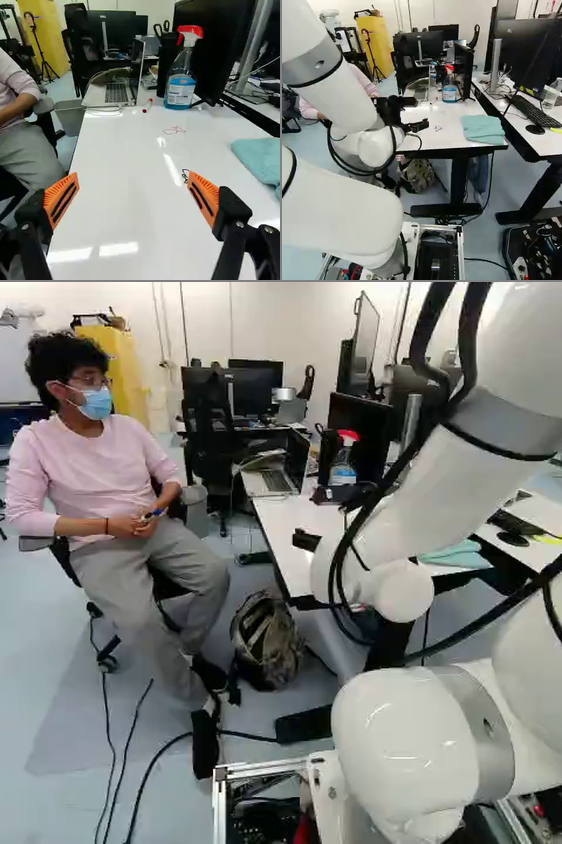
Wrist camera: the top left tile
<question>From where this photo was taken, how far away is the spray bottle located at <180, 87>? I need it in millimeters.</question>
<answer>533 millimeters</answer>
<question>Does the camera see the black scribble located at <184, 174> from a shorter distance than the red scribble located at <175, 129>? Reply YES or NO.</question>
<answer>YES</answer>
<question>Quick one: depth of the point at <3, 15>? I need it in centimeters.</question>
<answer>177.3 centimeters</answer>
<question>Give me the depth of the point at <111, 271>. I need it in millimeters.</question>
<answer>165 millimeters</answer>
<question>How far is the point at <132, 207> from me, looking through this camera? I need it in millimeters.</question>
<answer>238 millimeters</answer>
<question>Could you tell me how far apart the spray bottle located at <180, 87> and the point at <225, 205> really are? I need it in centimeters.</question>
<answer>49.5 centimeters</answer>
